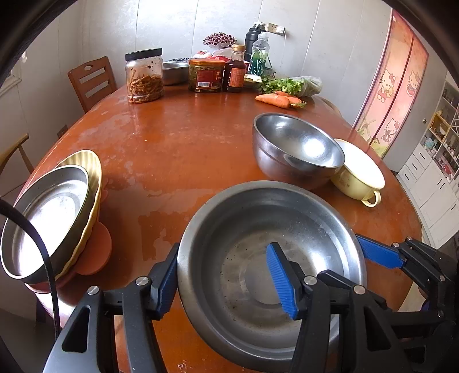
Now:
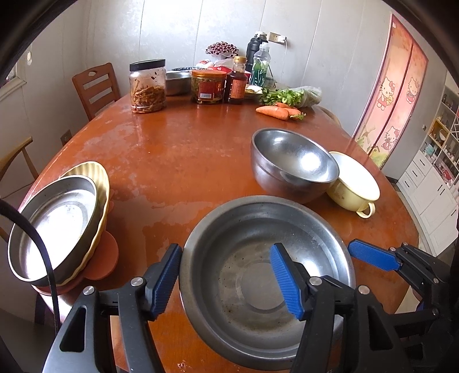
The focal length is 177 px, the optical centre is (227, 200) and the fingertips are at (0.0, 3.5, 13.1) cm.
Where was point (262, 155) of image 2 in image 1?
[264, 138]
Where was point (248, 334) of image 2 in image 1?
[253, 332]
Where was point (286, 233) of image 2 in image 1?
[291, 221]
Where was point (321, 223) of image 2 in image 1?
[329, 210]
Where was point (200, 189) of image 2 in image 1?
[200, 176]
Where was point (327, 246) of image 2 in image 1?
[335, 234]
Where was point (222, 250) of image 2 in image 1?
[224, 241]
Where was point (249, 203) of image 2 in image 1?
[252, 188]
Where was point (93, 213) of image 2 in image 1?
[84, 203]
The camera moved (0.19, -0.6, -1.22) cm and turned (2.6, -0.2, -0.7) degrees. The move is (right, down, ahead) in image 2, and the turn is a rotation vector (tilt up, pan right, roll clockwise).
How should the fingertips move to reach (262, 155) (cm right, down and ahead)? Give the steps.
Match in image 1: (264, 138)
Lens distortion: small
Without the rotation = (264, 138) rotated by (-2.6, 0.2, 0.7) degrees = (265, 147)
Parallax in y = 147 - 155 = -8 px, too small to triangulate
Estimated depth ≈ 17.7 cm
Right of the camera ≈ 3.6 cm
Down from the camera ≈ -4.7 cm
From the fingertips = (right, down, depth) - fingertips = (3.6, -4.7, 17.7) - (0.0, 3.5, 13.1) = (3.6, -8.2, 4.6) cm
Between the fingers? no
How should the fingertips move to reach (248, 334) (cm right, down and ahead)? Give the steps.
Match in image 1: (253, 332)
Lens distortion: too large to triangulate
Estimated depth ≈ 11.1 cm
Right of the camera ≈ 1.7 cm
Down from the camera ≈ 10.8 cm
From the fingertips = (right, down, depth) - fingertips = (1.7, 10.8, 11.1) - (0.0, 3.5, 13.1) = (1.7, 7.3, -2.0) cm
Between the fingers? no
